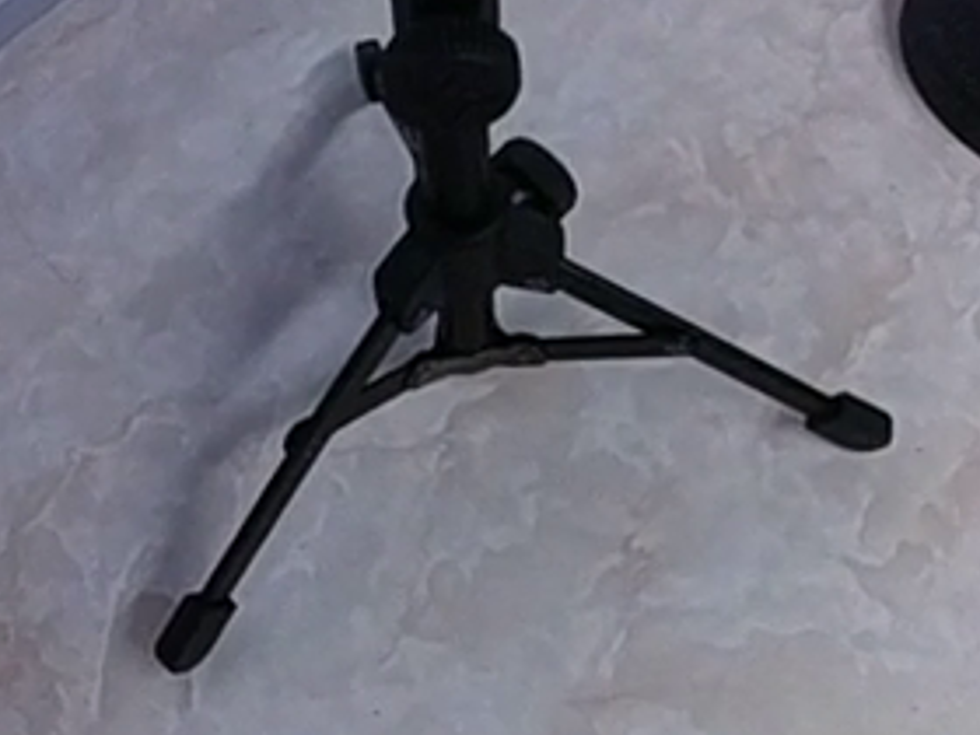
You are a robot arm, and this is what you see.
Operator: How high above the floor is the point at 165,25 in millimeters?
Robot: 0
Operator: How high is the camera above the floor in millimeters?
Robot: 296
